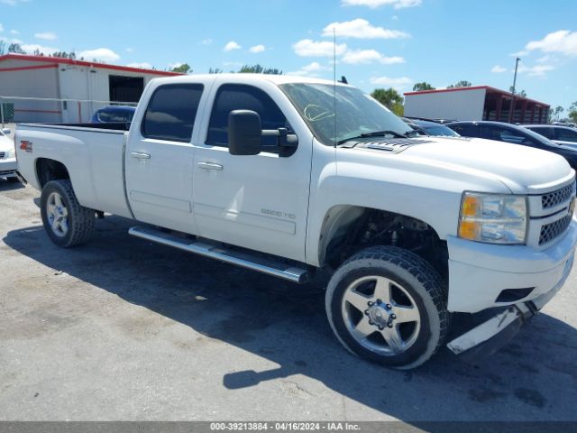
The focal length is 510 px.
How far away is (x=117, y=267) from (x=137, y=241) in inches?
42.6

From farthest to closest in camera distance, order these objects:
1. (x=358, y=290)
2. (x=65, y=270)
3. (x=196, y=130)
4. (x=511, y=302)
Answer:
(x=65, y=270) → (x=196, y=130) → (x=358, y=290) → (x=511, y=302)

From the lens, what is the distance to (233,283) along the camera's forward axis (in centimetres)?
518

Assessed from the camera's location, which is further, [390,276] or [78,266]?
[78,266]

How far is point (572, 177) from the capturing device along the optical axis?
3693mm

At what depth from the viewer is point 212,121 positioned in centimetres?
440

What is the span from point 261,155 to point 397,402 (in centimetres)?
202

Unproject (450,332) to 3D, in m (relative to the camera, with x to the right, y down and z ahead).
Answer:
(1.32, 0.94, 4.14)

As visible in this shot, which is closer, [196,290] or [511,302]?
[511,302]

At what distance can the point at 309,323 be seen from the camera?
14.2ft

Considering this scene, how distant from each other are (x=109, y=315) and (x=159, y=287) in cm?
75

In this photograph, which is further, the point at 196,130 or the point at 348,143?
the point at 196,130

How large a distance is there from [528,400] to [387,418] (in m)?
0.98

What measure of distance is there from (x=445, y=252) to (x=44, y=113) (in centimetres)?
3245

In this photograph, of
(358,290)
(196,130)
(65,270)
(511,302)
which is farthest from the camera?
(65,270)

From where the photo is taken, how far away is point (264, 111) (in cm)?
413

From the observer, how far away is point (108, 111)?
14.1 metres

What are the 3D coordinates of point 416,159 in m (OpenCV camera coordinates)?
(0.84, -0.38, 3.35)

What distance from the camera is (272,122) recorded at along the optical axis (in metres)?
4.07

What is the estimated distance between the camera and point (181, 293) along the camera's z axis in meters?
4.86

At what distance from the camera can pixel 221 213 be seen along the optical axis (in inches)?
168

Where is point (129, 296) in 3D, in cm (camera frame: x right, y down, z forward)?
(-149, 75, 475)

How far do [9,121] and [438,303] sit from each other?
3310 cm
